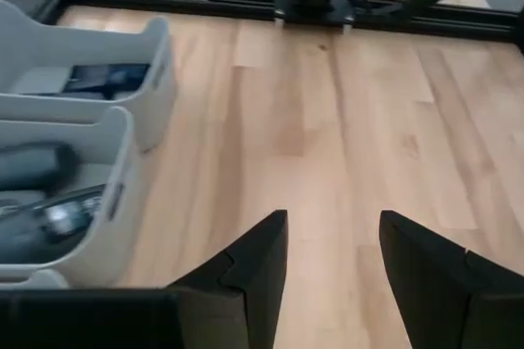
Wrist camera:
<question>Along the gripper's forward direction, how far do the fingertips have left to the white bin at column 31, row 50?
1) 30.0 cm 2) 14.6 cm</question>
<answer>1</answer>
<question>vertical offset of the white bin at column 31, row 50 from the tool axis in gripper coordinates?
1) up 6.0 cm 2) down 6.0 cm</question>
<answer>1</answer>
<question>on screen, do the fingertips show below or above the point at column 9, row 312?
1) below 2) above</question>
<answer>2</answer>
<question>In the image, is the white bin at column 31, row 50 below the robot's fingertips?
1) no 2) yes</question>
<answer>1</answer>
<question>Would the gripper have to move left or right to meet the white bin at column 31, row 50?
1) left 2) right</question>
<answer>1</answer>
